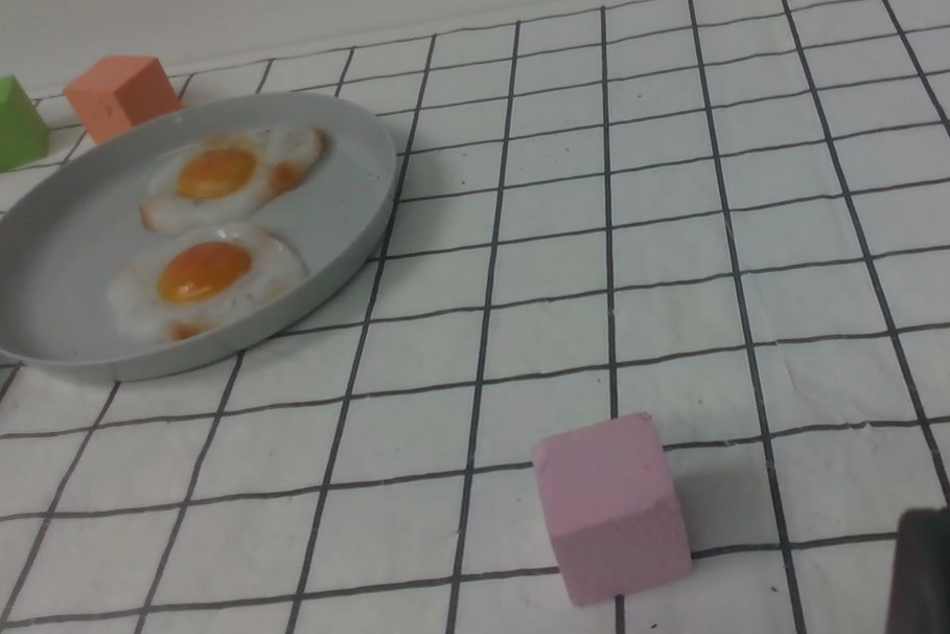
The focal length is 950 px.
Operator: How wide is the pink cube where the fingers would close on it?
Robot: 3.4 cm
